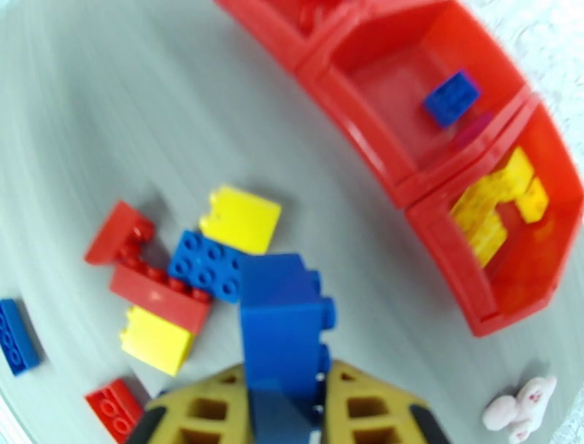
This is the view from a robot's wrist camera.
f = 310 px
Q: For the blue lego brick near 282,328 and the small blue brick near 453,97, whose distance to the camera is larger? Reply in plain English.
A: I'd go with the small blue brick.
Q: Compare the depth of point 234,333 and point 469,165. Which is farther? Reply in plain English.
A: The farther one is point 234,333.
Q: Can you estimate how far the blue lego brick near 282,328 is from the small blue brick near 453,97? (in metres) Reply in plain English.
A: I get 0.256 metres.
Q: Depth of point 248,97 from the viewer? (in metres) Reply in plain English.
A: Roughly 0.223 metres from the viewpoint.
